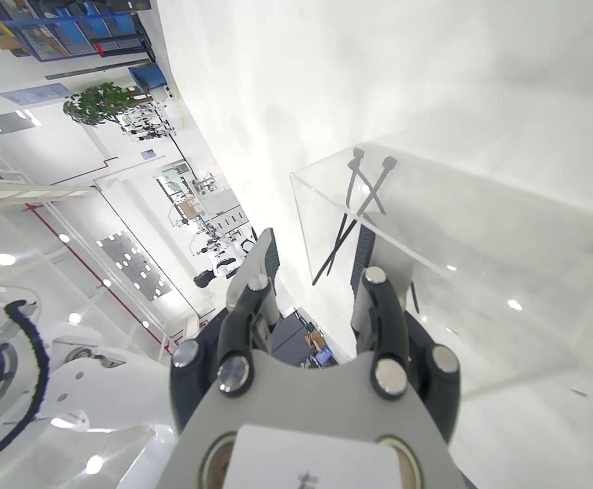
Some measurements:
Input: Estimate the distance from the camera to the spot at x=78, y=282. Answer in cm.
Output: 612.6cm
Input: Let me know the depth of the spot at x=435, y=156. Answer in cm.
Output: 8.0cm
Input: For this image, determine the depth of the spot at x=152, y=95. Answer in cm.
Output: 456.9cm
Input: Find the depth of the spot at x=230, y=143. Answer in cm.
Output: 31.4cm
